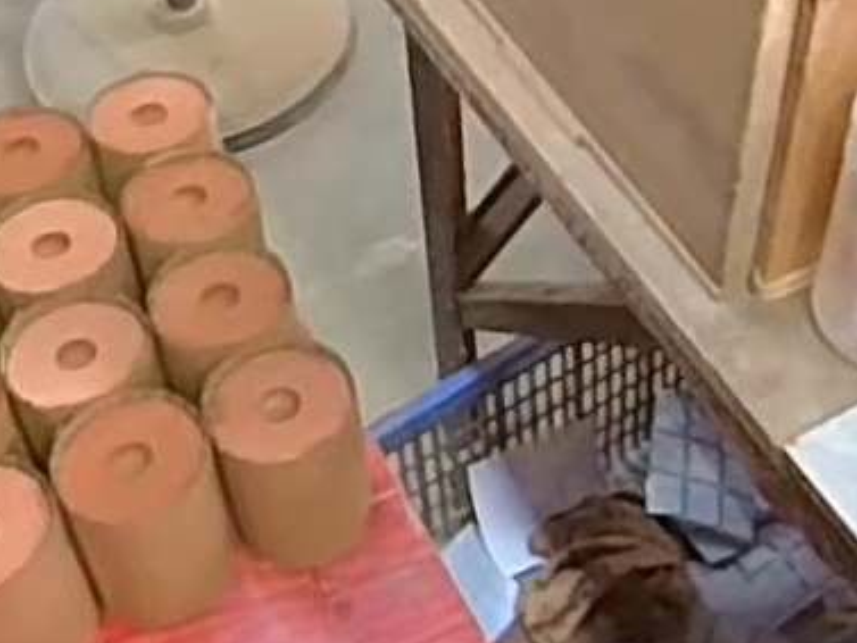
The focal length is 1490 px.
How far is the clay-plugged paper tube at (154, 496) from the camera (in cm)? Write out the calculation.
Endpoints: (109, 401), (183, 622)
Real size: about 13.3 cm
Size in the image = sqrt((183 - 109)^2 + (622 - 401)^2) = 233 px
Distance = focal length * real size / size in the image = 1490 * 13.3 / 233 = 85.1 cm
